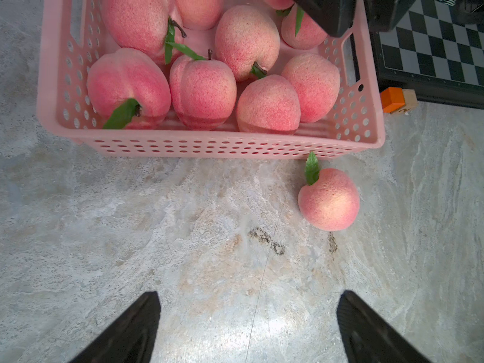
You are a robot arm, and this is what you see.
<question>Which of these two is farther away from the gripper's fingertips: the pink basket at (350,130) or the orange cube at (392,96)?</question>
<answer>The orange cube.</answer>
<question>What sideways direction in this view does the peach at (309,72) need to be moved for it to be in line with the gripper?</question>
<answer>Left.</answer>
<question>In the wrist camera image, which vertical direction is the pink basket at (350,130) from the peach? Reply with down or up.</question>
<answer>Down.</answer>
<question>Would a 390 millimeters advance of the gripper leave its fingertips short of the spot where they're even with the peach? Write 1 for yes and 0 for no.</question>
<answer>0</answer>
